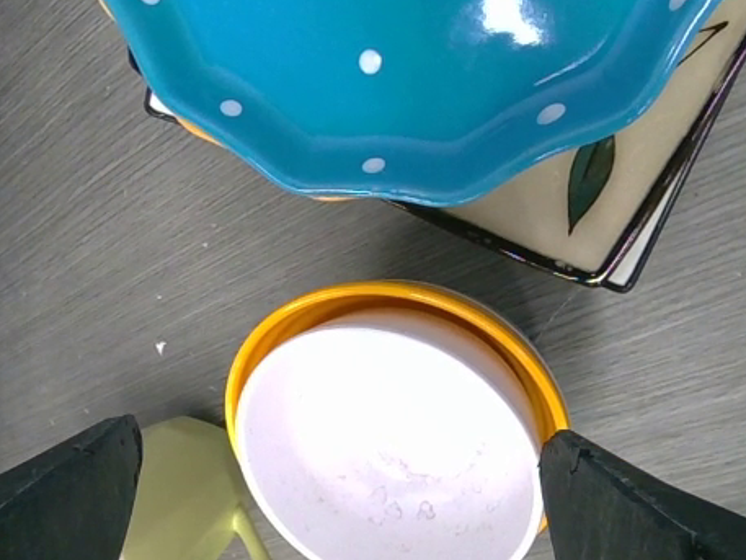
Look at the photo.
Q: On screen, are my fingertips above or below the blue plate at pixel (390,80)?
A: Below.
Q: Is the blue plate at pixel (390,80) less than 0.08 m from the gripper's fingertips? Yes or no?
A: No.
